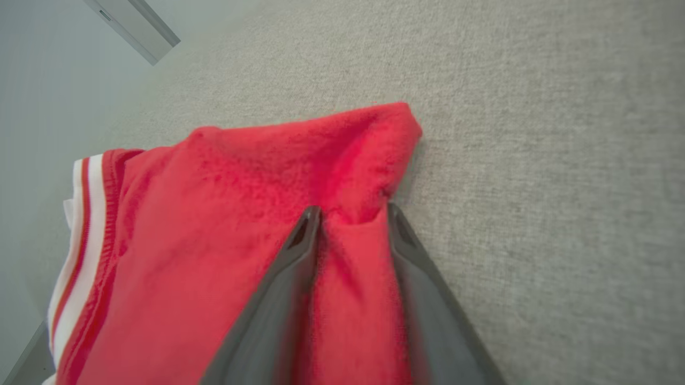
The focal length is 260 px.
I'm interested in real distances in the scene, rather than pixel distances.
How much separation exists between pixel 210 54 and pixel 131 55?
0.839 meters

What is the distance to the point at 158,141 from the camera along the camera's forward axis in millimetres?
228

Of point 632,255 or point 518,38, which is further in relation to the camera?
point 518,38

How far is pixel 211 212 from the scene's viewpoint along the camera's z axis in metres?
0.111

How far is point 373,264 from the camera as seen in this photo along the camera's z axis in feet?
0.275

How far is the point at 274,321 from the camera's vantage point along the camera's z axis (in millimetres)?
66

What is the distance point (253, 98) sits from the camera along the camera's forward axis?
186 millimetres

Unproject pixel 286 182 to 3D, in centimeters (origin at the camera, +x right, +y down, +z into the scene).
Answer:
(-2.3, -0.4, 11.1)

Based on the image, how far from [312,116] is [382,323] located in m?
0.109

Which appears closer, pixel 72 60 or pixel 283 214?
pixel 283 214

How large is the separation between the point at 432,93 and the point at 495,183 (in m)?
0.051

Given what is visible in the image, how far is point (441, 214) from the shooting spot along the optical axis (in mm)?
89

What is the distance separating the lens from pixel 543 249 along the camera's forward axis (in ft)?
0.237

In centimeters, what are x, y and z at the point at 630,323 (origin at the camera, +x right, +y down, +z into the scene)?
(6.9, 3.1, 5.8)

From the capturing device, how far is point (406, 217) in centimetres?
9.5

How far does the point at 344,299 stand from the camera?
0.082 meters

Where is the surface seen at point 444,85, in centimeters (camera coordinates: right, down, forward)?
(4.5, -4.6, 11.4)

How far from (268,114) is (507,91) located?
0.128 m

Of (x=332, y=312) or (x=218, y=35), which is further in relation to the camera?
(x=218, y=35)

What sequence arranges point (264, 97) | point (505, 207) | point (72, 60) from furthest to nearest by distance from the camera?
1. point (72, 60)
2. point (264, 97)
3. point (505, 207)

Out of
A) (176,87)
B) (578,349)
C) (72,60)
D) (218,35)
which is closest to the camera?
(578,349)

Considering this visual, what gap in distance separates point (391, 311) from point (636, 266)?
0.206ft

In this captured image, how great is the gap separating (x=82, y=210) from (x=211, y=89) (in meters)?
0.137
